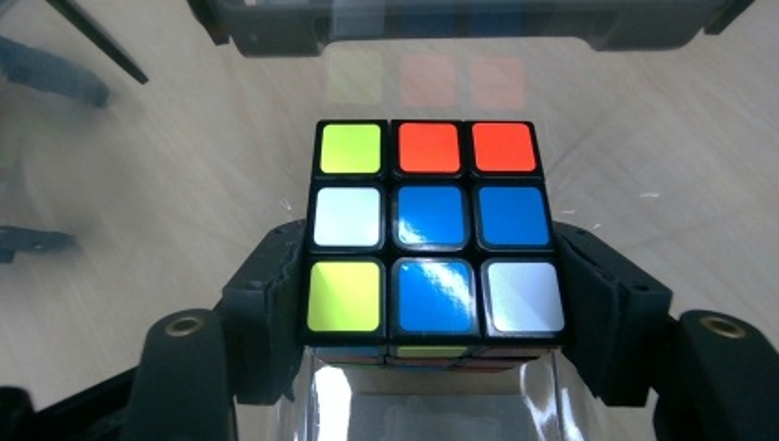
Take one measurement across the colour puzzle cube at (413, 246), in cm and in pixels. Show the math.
Real size ~ 5.5 cm
Opposite edges: (307, 246), (553, 246)
Size in the image = 553 - 307 = 246 px
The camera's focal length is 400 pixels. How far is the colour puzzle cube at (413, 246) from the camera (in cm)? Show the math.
Depth = focal length * real size / size in the image = 400 * 5.5 / 246 = 8.9 cm
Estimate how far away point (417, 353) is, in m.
0.09
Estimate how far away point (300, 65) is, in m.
0.20
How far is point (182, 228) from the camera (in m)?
0.18
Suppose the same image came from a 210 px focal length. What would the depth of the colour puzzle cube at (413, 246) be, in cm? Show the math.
Depth = focal length * real size / size in the image = 210 * 5.5 / 246 = 4.7 cm
